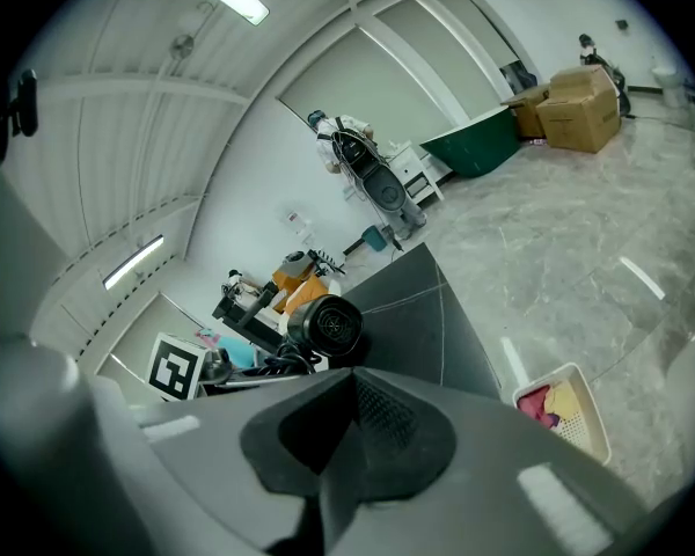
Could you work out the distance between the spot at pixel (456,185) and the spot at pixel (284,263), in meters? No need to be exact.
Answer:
2.43
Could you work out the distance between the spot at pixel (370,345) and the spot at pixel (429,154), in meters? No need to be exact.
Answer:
2.81
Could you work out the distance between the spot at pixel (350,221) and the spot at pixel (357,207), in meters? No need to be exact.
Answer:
0.67
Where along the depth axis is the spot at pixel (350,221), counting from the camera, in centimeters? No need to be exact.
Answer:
279
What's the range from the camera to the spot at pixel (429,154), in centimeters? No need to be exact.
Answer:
203
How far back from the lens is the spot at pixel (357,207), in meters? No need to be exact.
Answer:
2.12
